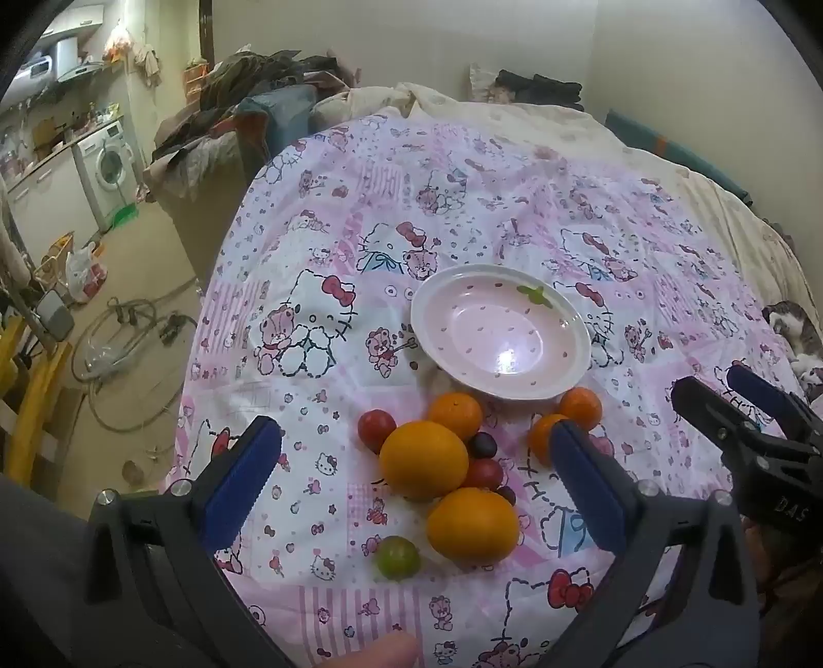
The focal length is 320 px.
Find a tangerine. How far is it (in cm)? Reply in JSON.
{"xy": [458, 411], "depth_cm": 24.3}
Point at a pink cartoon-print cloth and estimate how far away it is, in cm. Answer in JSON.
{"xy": [307, 339], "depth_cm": 29.7}
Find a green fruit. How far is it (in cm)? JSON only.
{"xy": [398, 557], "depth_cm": 16.4}
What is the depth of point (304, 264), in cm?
35.2
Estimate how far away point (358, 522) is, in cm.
19.5
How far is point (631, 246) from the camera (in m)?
0.453
